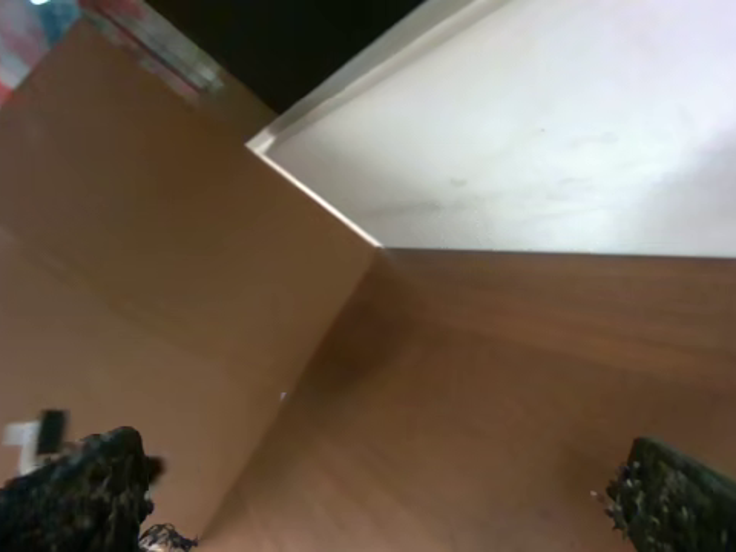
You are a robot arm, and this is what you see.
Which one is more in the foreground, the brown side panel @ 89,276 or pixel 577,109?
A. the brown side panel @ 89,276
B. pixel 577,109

B

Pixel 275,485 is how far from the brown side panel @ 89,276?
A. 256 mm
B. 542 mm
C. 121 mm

B

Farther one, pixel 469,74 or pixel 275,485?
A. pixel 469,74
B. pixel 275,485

B

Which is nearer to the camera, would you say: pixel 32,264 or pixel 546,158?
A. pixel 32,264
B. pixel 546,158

B

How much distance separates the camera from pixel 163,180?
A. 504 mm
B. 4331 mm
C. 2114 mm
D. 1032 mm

D

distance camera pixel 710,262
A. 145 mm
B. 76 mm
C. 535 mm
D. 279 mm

C

